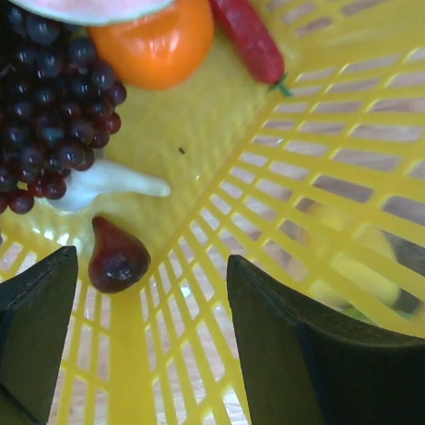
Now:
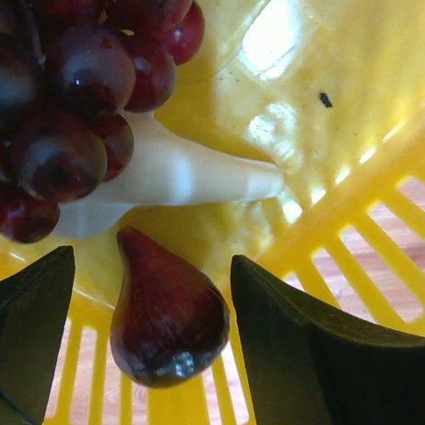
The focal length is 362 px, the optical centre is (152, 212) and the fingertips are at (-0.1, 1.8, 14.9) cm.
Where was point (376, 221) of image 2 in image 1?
[213, 202]
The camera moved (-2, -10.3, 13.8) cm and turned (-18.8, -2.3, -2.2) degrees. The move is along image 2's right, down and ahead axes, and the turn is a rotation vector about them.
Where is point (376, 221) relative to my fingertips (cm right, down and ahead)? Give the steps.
In image 1: (213, 202)
Lens distortion: small
Corrected for the turn = (213, 202) rotated by (18.8, 2.3, 2.2) degrees = (235, 80)
Shift in x = 235 - 376 = -141 px
Pixels from centre = 235 - 152 = 83 px
Depth = (focal length * move right - pixels from centre * move ahead) / shift = (362 * (-2) - 83 * 13.8) / (-141) = (-724 - 1145.4) / (-141) = -1869.4 / (-141) = 13.3 cm
Right of the camera ~ 8.4 cm
Down from the camera ~ 0.3 cm
From the fingertips = (right, down, depth) - fingertips = (8.4, 0.3, 13.3) - (-0.1, 1.8, 14.9) = (8.5, -1.5, -1.6) cm
Between the fingers? no
